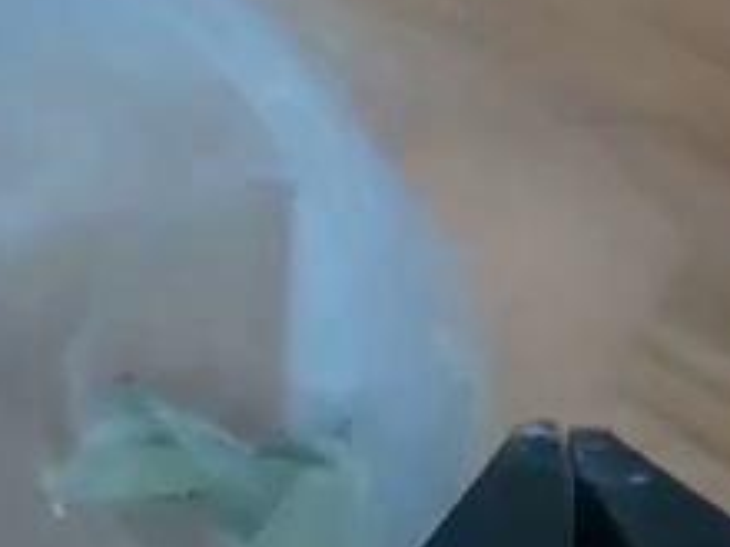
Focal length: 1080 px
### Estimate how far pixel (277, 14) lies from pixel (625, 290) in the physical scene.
6.6 cm.

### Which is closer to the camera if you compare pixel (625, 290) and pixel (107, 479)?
Pixel (625, 290).

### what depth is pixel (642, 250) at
13.2 cm.

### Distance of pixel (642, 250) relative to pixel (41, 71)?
10.5 cm.

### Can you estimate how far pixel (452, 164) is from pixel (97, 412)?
7.1 cm.

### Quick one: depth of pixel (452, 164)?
14.5 cm.

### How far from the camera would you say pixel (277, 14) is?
16.0 cm.

